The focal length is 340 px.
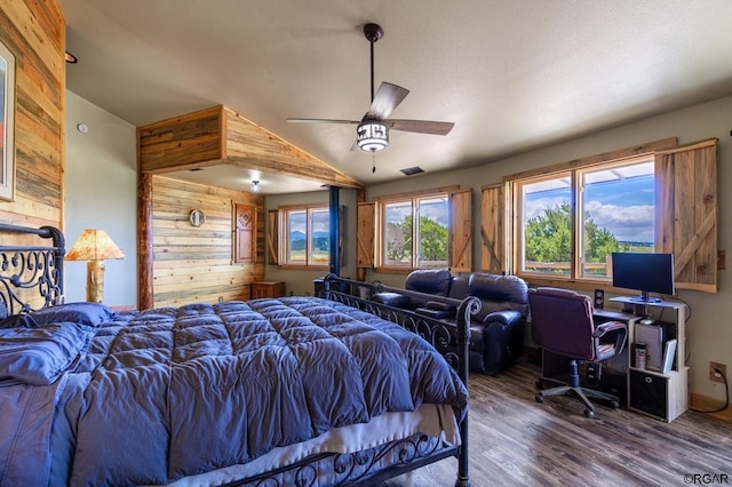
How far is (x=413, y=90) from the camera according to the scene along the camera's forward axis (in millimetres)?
3250

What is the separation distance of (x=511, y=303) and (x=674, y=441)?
5.97 feet

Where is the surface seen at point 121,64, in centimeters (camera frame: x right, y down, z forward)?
(-233, -171, 322)

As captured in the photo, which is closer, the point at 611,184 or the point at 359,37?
the point at 359,37

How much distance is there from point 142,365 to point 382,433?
112 centimetres

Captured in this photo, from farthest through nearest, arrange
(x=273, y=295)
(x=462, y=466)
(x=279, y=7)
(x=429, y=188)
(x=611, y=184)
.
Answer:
1. (x=273, y=295)
2. (x=429, y=188)
3. (x=611, y=184)
4. (x=279, y=7)
5. (x=462, y=466)

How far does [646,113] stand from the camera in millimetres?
3146

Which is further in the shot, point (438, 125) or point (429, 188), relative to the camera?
point (429, 188)

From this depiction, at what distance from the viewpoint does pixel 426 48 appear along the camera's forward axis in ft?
8.83

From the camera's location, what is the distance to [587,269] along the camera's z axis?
3836 millimetres

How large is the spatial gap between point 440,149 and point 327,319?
3.22 meters

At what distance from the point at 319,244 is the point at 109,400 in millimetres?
5983

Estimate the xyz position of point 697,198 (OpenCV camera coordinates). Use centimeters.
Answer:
(282, -38, 288)

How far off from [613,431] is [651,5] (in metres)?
2.89

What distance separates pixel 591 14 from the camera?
85.1 inches

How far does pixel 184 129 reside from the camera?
14.1ft

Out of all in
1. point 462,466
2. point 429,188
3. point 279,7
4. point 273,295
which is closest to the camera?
point 462,466

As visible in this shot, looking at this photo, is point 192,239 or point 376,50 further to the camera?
point 192,239

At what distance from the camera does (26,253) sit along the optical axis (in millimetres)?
2170

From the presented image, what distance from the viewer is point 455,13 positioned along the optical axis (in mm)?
2307

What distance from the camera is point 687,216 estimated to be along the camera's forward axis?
9.61 feet

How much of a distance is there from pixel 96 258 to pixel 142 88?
1.86 m

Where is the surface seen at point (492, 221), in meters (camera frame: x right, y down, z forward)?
(1.75, -0.31, 4.67)
